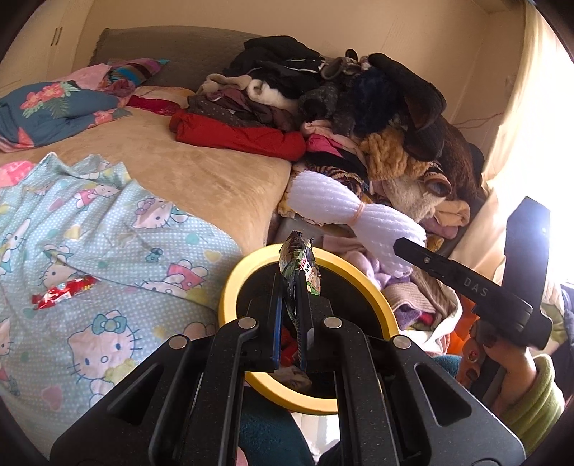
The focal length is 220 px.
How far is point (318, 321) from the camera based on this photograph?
8.1cm

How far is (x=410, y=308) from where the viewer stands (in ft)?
1.67

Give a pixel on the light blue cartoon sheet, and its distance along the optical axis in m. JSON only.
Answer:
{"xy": [108, 222], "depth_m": 0.266}

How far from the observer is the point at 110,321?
0.17 meters

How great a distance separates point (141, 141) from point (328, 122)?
0.70 metres

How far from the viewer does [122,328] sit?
0.18 m

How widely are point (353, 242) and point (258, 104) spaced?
2.206 ft

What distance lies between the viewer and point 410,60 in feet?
3.64

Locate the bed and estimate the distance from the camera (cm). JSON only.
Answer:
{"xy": [201, 176], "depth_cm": 52.6}

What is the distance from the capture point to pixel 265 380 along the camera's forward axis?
0.18 meters

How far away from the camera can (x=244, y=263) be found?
0.30 m

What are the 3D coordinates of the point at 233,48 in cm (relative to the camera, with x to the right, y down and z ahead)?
(-34.3, -116.9, 104.9)

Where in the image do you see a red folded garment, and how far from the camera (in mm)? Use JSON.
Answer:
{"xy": [237, 138], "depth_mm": 728}

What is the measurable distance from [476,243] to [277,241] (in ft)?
2.95

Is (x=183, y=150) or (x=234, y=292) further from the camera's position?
(x=183, y=150)

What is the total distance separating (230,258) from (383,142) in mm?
687

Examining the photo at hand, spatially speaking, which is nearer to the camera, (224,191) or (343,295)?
(343,295)

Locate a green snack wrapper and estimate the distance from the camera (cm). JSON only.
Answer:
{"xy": [300, 267], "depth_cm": 11.5}

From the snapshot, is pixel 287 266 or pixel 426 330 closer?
pixel 287 266

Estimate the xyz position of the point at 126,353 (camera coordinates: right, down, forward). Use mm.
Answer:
(-168, 131, 157)

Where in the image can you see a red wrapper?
(65,292)

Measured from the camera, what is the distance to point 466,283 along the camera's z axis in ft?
0.37

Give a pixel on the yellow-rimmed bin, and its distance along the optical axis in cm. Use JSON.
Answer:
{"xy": [230, 290], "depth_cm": 25.1}
